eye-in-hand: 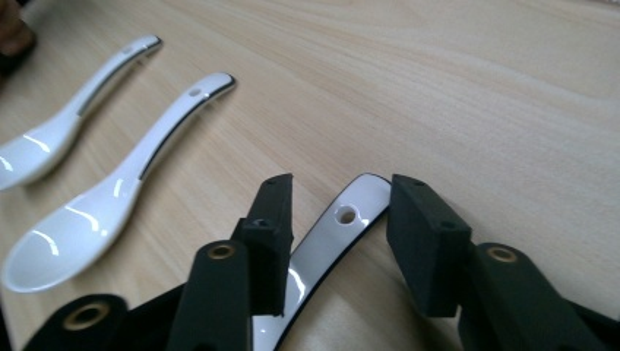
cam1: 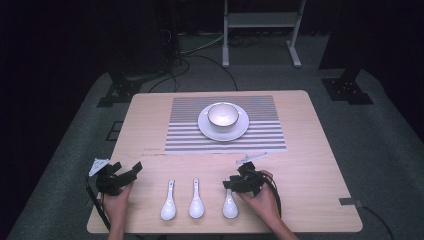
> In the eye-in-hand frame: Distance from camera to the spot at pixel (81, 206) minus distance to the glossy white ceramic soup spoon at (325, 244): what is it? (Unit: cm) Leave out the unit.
4.6
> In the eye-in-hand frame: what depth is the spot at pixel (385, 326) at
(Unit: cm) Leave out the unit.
9.9
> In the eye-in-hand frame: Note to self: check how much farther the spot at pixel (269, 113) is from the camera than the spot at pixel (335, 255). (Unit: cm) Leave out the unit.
4.8
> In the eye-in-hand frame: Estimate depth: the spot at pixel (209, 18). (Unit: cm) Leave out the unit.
20.1
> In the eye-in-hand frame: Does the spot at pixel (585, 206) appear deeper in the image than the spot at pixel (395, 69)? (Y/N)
N
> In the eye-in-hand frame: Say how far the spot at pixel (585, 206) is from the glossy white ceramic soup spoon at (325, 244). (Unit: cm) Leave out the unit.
7.9
